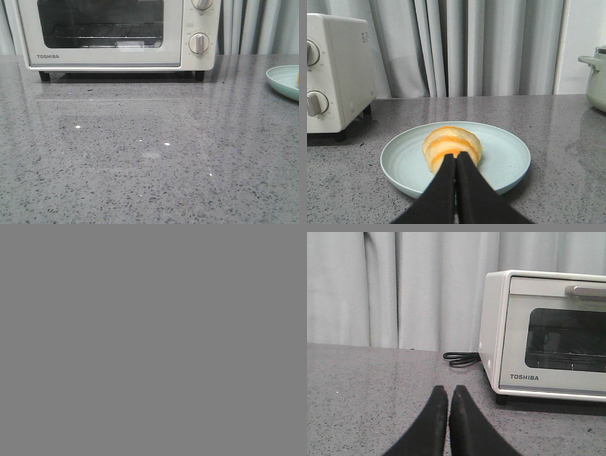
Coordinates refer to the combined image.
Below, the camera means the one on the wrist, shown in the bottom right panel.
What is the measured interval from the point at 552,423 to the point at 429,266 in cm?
44.9

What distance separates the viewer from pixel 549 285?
14.42 inches

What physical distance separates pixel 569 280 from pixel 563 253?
36.0cm

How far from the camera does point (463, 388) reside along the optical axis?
107 millimetres

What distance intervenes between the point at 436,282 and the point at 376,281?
150 millimetres

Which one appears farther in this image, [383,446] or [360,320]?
[360,320]

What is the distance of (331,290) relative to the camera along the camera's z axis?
67.4 centimetres

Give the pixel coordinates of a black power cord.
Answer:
[460,357]

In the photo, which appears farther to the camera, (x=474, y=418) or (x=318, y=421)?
(x=318, y=421)

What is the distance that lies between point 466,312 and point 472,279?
0.288ft

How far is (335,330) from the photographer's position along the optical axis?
0.692m

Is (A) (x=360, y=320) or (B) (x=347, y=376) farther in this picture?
(A) (x=360, y=320)

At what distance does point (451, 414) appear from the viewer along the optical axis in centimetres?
10.6

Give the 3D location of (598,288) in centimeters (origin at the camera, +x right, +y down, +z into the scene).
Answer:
(19.0, -7.5, 36.3)

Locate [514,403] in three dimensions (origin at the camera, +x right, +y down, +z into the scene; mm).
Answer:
(92, 95, 438)

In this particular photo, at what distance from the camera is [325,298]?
679mm

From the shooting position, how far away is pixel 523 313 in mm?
378

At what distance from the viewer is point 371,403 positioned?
0.403 metres
